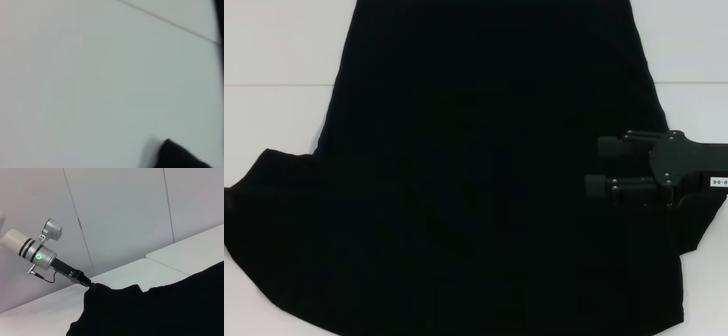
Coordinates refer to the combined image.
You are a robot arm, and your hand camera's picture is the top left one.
Of pixel <105, 21> and pixel <121, 132>, the one in front from the camera's view is pixel <121, 132>.
The photo places pixel <45, 120> at a depth of 26.0 cm.
From the viewpoint of this photo, pixel <47, 153> is 24.8 cm away.
Seen from the camera, pixel <65, 96> lies at a depth of 27.9 cm.
The segment joining pixel <47, 153> and pixel <105, 21> has a length of 14.5 cm.
The distance from the camera to pixel <137, 118> comes out to 29.6 cm.
The distance from pixel <65, 96> to pixel <45, 120> is 2.6 cm.
Measured from the camera, pixel <161, 108> is 31.5 cm away.
